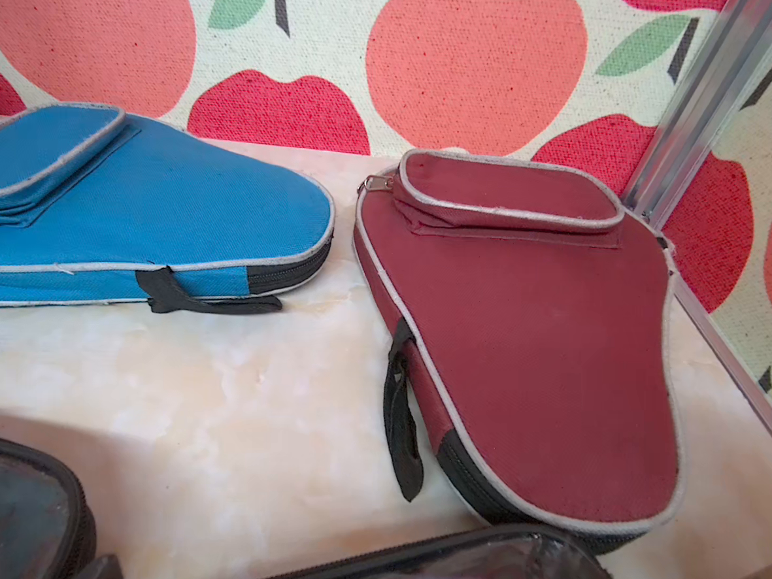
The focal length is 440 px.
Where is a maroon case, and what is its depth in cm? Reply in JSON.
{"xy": [520, 279], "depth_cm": 24.5}
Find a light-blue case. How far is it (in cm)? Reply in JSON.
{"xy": [70, 202], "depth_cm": 24.9}
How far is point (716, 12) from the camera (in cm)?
34.2
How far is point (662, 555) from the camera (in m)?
0.18
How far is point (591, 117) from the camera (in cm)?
39.4
